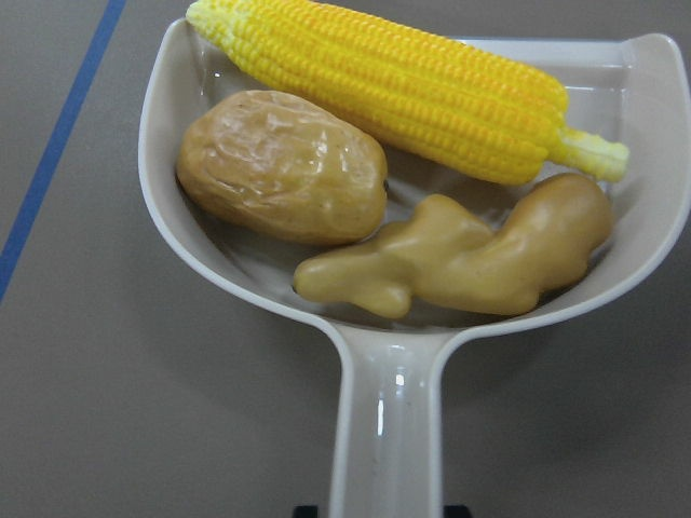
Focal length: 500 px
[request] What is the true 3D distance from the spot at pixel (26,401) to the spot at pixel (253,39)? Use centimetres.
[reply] 19.2 cm
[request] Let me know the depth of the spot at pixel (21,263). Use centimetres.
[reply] 24.5 cm
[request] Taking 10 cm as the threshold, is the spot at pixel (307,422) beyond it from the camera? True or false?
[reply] true
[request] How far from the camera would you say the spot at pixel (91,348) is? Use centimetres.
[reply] 23.1 cm
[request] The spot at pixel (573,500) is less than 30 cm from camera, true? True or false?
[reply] true
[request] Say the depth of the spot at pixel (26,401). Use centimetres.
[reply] 22.7 cm
